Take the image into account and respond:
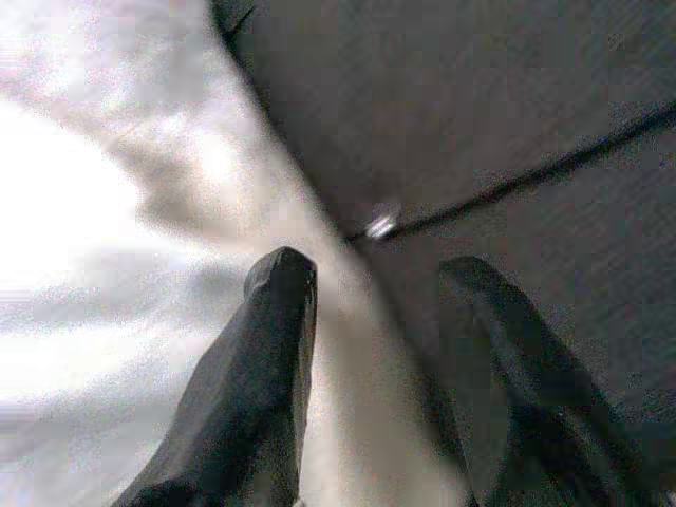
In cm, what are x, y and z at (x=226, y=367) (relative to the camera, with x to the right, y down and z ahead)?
(-1.6, 1.7, 6.1)

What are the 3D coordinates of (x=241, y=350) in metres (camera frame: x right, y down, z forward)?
(-0.014, 0.015, 0.063)

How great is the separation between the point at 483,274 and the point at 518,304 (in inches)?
0.45

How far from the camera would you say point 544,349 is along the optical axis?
0.209ft

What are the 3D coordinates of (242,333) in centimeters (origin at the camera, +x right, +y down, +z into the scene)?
(-1.5, 1.3, 6.6)

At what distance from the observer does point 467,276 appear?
0.083 metres

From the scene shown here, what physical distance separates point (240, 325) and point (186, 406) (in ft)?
0.047

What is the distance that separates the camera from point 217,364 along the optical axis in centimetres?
6.2

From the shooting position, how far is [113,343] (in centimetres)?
10.0

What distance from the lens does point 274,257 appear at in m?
0.090

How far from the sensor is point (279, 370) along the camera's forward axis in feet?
0.199

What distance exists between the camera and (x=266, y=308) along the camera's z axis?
0.231 ft

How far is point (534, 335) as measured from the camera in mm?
66

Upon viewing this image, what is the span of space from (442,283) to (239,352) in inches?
1.84

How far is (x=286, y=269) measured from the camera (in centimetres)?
8.3
